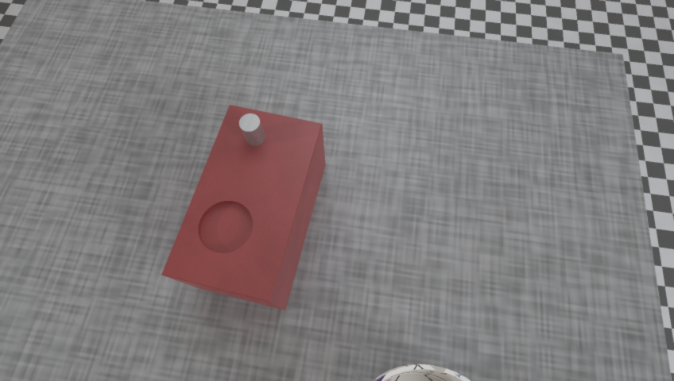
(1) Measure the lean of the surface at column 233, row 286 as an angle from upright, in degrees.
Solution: about 90 deg
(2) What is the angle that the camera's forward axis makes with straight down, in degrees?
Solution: about 21 deg
